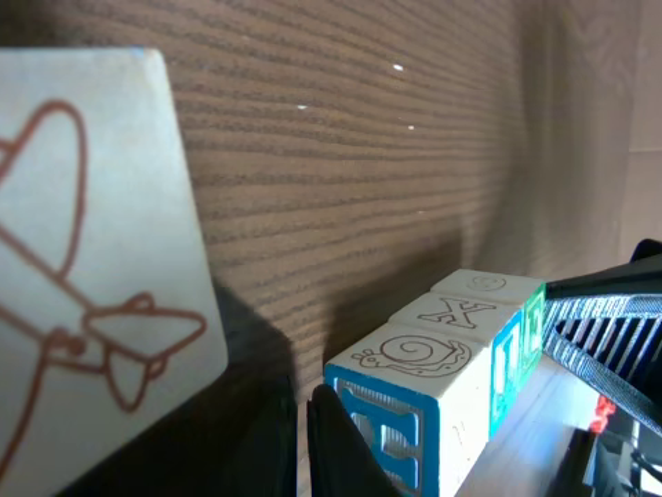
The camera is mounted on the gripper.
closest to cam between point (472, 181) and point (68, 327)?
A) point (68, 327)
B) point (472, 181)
A
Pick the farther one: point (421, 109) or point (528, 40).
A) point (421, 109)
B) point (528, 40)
B
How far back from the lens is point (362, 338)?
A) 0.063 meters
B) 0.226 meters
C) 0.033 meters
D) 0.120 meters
D
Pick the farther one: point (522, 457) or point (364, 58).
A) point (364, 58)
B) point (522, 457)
B
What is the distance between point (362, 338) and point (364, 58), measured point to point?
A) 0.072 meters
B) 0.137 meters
A
